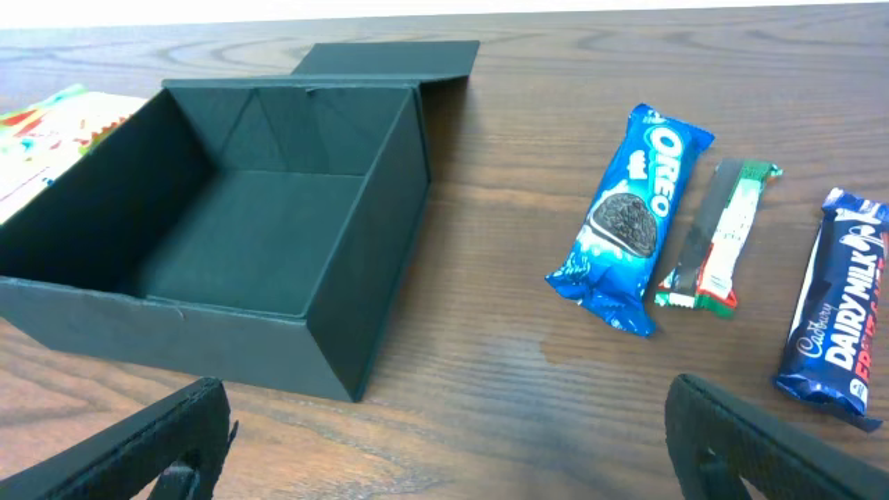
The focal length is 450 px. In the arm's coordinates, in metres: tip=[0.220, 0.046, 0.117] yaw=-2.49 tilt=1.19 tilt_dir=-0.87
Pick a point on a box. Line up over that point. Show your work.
Box: at (204, 256)
Spot straight below the gripper: below the picture
Error right in the picture: about -0.183 m
Error up in the picture: about 0.174 m
Picture right, in the arm's axes = (cos(yaw), sin(yaw)) = (cos(-2.49), sin(-2.49)) = (-0.795, -0.606)
Picture up, in the arm's axes = (-sin(yaw), cos(yaw)) = (0.606, -0.795)
Move = error right * picture right + error up * picture up = -0.183 * (-0.795, -0.606) + 0.174 * (0.606, -0.795) = (0.251, -0.027) m
Goal = tip + move = (0.220, 0.046) + (0.251, -0.027) = (0.471, 0.019) m
Distance to move = sqrt(0.251^2 + (-0.027)^2) = 0.252 m
Lined up before moving (within 0.02 m)? 0.252 >= 0.02, so no
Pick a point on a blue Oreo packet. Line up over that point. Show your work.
Blue Oreo packet: at (603, 275)
Spot straight below the gripper: below the picture
Error right in the picture: about 0.071 m
Error up in the picture: about 0.107 m
Picture right, in the arm's axes = (cos(yaw), sin(yaw)) = (cos(-2.49), sin(-2.49)) = (-0.795, -0.606)
Picture up, in the arm's axes = (-sin(yaw), cos(yaw)) = (0.606, -0.795)
Move = error right * picture right + error up * picture up = 0.071 * (-0.795, -0.606) + 0.107 * (0.606, -0.795) = (0.008, -0.128) m
Goal = tip + move = (0.220, 0.046) + (0.008, -0.128) = (0.228, -0.082) m
Distance to move = sqrt(0.008^2 + (-0.128)^2) = 0.128 m
Lined up before moving (within 0.02 m)? 0.128 >= 0.02, so no
